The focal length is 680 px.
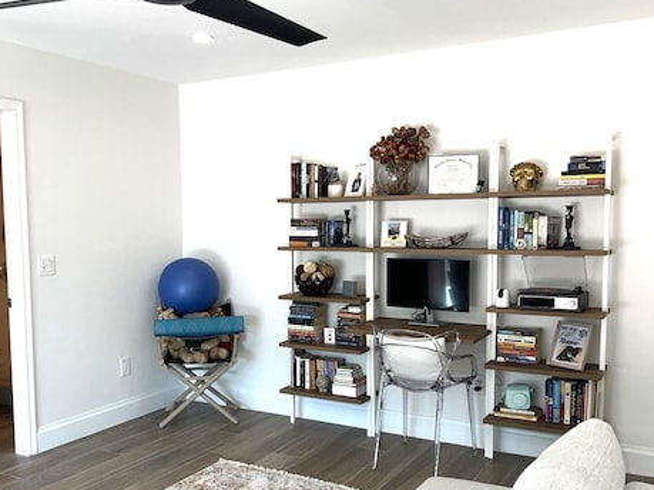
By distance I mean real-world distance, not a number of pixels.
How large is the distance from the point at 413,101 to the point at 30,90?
2.42 meters

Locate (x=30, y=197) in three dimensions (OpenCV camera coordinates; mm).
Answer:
(-1835, -296, 4114)

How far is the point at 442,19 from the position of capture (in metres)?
3.71

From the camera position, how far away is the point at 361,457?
4147 mm

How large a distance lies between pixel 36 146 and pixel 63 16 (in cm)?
98

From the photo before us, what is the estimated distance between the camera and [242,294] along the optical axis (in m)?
5.21

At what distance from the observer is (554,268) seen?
4.11 m

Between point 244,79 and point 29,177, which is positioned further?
point 244,79

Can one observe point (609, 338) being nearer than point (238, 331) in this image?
Yes

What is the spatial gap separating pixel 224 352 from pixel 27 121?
2.02m

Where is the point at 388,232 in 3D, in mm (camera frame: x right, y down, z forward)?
(399, -77, 4494)

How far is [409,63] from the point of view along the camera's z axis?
14.8 feet

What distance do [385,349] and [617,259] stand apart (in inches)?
55.5

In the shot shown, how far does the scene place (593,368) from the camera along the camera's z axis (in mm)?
3907

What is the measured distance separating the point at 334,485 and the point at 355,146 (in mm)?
2267

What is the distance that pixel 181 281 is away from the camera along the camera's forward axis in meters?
4.79

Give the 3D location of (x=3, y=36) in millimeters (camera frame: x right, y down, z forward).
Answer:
(-1868, -1205, 3869)

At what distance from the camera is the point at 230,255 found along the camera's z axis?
5243mm

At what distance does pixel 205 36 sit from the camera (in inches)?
155

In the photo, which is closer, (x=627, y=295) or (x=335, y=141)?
(x=627, y=295)

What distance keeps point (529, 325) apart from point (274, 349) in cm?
187
